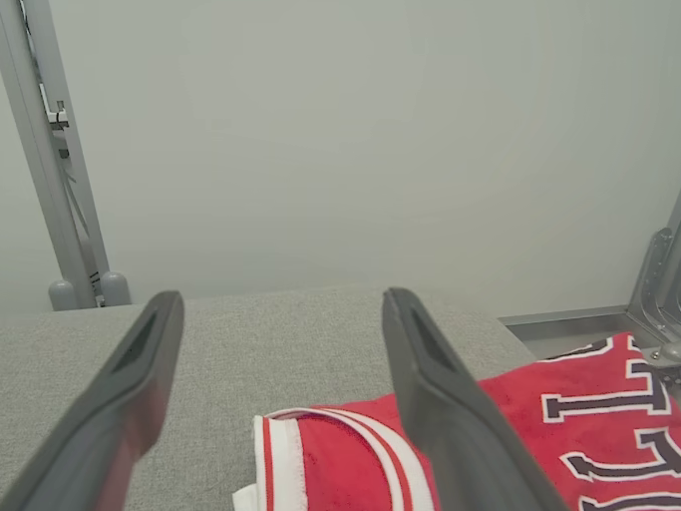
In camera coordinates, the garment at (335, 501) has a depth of 224 mm.
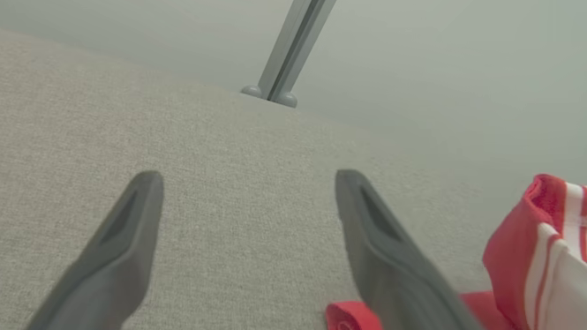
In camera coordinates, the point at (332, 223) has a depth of 327 mm.
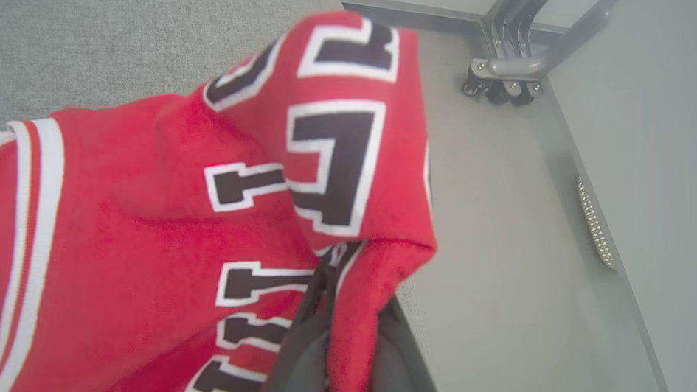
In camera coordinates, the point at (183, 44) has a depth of 234 mm.
